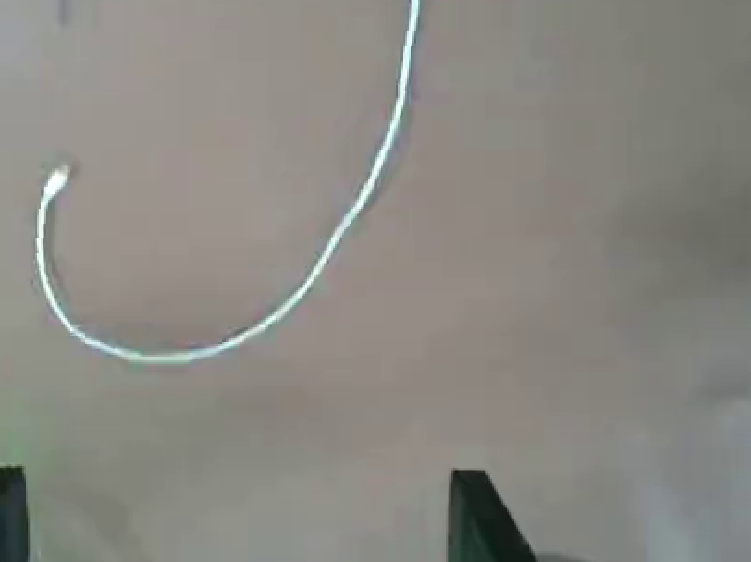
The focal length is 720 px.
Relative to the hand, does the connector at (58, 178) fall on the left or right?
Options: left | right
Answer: left
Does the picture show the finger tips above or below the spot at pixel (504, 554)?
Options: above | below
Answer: above
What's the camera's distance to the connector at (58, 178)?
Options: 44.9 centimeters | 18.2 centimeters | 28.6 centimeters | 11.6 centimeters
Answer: 44.9 centimeters
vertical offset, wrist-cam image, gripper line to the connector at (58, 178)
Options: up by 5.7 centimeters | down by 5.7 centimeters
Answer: up by 5.7 centimeters
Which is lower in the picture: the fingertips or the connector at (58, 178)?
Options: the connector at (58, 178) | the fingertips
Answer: the fingertips
